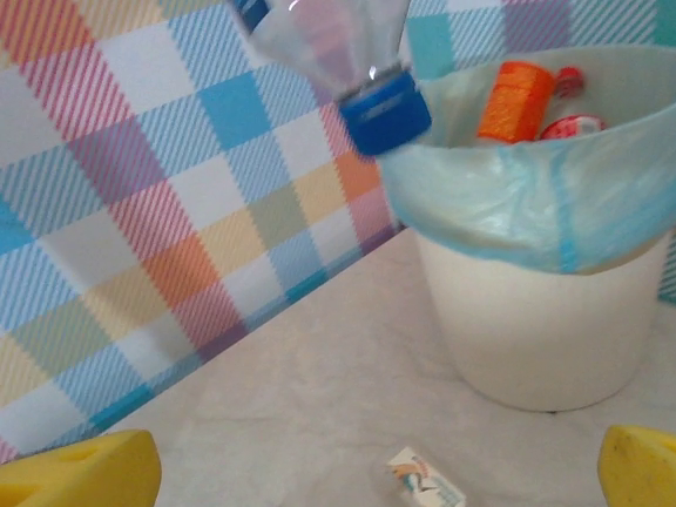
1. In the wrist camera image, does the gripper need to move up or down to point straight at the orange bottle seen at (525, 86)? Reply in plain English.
Go up to aim at the orange bottle seen at (525, 86).
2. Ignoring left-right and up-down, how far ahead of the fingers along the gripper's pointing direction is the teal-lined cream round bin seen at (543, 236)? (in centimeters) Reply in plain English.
23.6 centimeters.
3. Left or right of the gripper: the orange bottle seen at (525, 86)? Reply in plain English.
That's right.
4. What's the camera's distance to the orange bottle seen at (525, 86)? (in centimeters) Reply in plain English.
Roughly 42.9 centimeters.
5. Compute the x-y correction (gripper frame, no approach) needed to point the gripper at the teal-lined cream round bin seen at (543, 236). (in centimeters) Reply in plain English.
The alignment correction needed for the teal-lined cream round bin seen at (543, 236) in the end effector's frame is 11.9 centimeters right and 4.4 centimeters down.
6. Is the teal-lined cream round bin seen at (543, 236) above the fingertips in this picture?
Yes.
